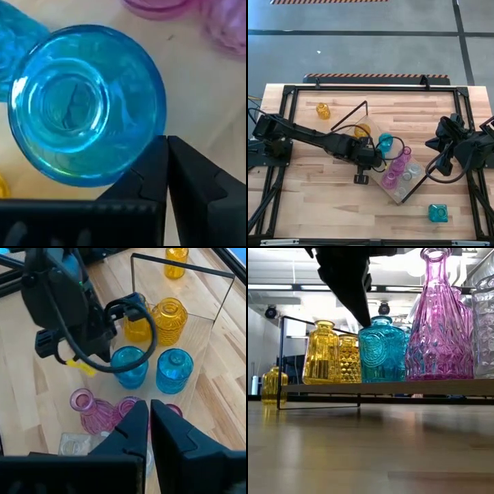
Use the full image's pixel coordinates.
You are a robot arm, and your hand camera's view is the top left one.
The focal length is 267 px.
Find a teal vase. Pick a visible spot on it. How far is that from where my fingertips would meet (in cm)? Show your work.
Where the fingertips would meet: pixel (170, 147), depth: about 11.0 cm
Teal vase: pixel (87, 101), depth: about 11.6 cm
Ahead = object depth - fingertip depth = 11.6 - 11.0 = 0.6 cm
Right of the fingertips: about -3.5 cm
Down from the fingertips: about -1.9 cm
Total distance = sqrt(ahead^2 + right^2 + down^2) = sqrt(0.6^2 + (-3.5)^2 + (-1.9)^2) = 4.0 cm
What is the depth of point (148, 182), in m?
0.066
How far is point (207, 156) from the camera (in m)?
0.225
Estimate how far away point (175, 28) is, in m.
0.188
